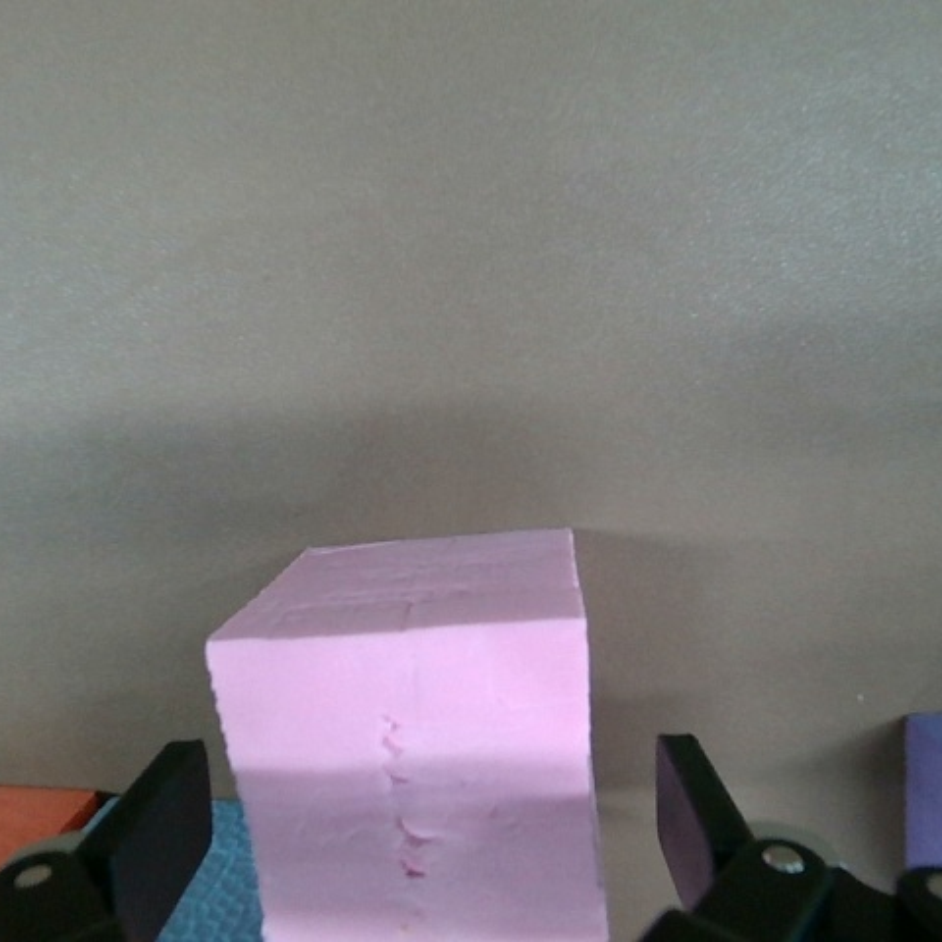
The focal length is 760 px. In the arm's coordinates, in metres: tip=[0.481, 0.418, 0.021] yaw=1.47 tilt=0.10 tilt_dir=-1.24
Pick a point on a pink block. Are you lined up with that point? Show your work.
Pink block: pixel (413, 734)
Going straight down, the gripper lands at: (433, 750)
Error right in the image ≈ 0.003 m
Error up in the image ≈ 0.023 m
Image right, in the arm's axes = (cos(yaw), sin(yaw)) = (cos(1.47), sin(1.47)) = (0.101, 0.995)
Image up, in the arm's axes = (-sin(yaw), cos(yaw)) = (-0.995, 0.101)
Move = error right × image right + error up × image up = 0.003 × (0.101, 0.995) + 0.023 × (-0.995, 0.101) = (-0.023, 0.005) m
Goal = tip + move = (0.481, 0.418) + (-0.023, 0.005) = (0.458, 0.423) m
Length of the move = √((-0.023)² + 0.005²) = 0.024 m
Lined up (within 0.02 m)? 0.024 ≥ 0.02, so no
